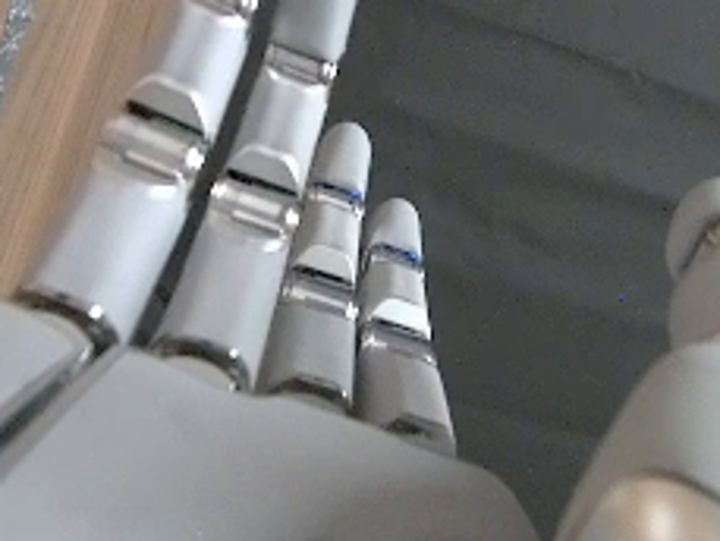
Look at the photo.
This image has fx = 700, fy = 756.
What's the distance between the surface at <620, 382> and the surface at <598, 206>?
A) 14.4 cm
B) 56.2 cm
C) 28.4 cm
A)
What's the distance between the surface at <674, 171> and the surface at <567, 215>?
A) 9.9 cm
B) 14.9 cm
A)
What's the distance between the surface at <715, 36> and the surface at <507, 250>?
A) 10.1 cm
B) 37.5 cm
C) 24.2 cm
D) 15.7 cm
C)
From the camera, how far is the surface at <620, 382>?
A) 61.1 cm
B) 94.7 cm
C) 39.4 cm
A)
